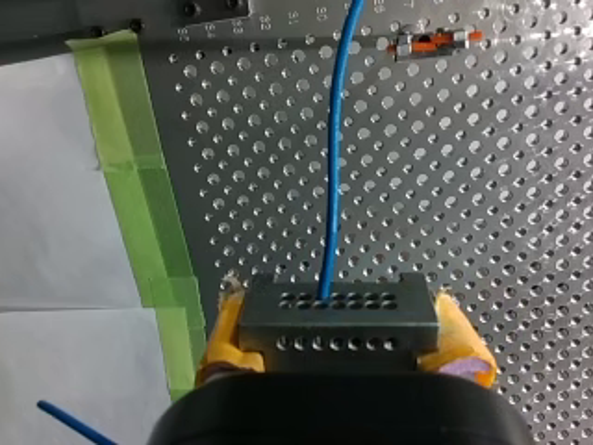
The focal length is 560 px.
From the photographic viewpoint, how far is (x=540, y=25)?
1.236 ft

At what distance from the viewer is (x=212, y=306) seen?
47.5cm

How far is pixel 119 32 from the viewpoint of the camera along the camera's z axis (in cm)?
41.4

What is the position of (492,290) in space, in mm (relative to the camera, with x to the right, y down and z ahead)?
(157, 54, 439)

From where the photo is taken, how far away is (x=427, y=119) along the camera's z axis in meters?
0.405

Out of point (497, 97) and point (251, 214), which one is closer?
point (497, 97)

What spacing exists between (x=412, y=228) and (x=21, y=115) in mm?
313

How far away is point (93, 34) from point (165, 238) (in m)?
0.159

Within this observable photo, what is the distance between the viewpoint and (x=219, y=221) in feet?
1.476

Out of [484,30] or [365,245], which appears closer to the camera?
[484,30]

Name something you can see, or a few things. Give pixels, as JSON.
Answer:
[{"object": "connector", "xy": [338, 321]}]

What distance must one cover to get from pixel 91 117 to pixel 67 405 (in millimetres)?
276

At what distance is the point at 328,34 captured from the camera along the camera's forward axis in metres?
0.396

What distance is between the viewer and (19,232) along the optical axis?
479 millimetres

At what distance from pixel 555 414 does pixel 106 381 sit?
399 millimetres

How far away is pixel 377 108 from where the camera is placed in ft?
1.335

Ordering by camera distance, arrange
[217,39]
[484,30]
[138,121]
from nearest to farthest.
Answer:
[484,30]
[217,39]
[138,121]

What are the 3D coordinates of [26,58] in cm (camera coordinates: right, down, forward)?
(-20.0, -12.1, 43.2)
